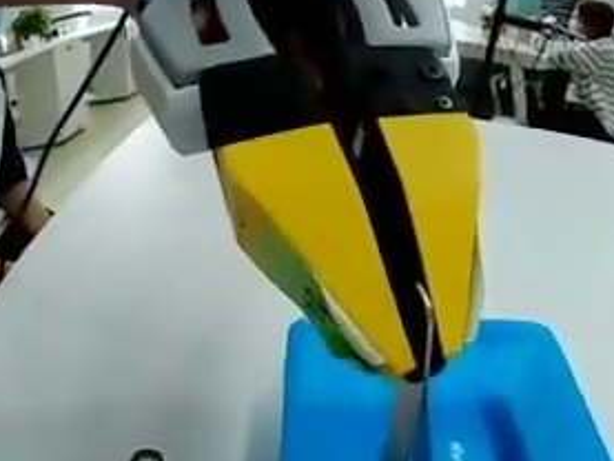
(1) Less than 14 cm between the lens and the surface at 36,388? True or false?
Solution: false
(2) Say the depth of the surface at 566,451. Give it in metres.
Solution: The surface at 566,451 sits about 0.153 m away.
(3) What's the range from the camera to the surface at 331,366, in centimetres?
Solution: It's roughly 20.6 cm from the lens.
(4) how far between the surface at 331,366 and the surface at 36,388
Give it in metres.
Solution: Approximately 0.179 m.
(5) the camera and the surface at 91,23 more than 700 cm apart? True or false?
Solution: false
